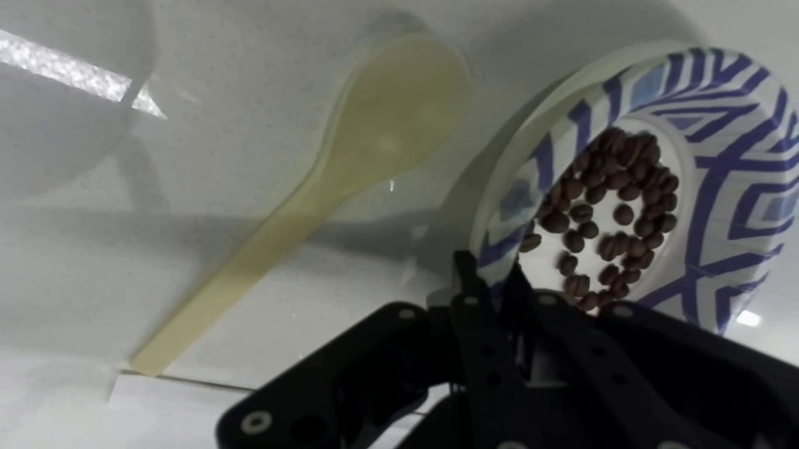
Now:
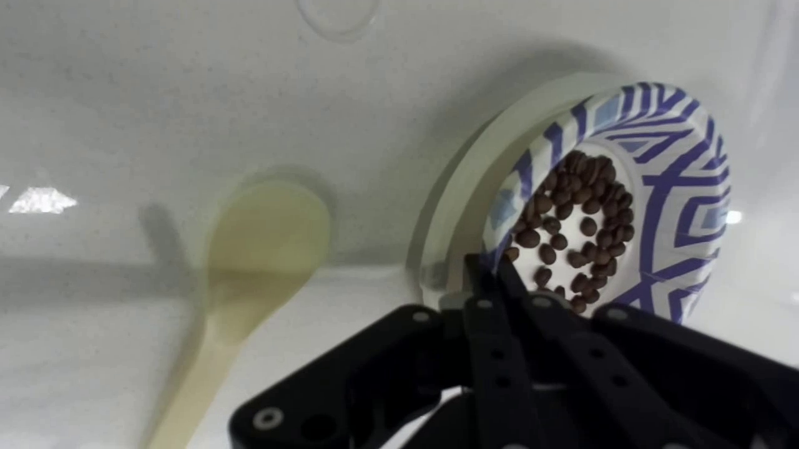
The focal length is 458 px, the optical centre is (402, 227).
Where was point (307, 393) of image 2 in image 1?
on the gripper
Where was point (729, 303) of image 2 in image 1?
hidden
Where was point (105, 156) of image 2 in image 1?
out of view
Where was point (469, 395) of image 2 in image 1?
on the gripper
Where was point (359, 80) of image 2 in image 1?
out of view
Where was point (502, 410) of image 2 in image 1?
on the gripper
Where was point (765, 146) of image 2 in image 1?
out of view
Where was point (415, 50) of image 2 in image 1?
out of view
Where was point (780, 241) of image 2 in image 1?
out of view
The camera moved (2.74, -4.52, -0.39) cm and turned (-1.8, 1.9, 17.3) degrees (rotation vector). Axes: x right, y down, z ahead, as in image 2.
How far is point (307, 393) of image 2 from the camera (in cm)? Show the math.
Same point in image 1: it moves with the camera, so can't triangulate
Estimated depth ≈ 9.2 cm
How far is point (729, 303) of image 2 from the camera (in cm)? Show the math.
Same point in image 1: hidden, so can't triangulate
Estimated depth ≈ 32.0 cm
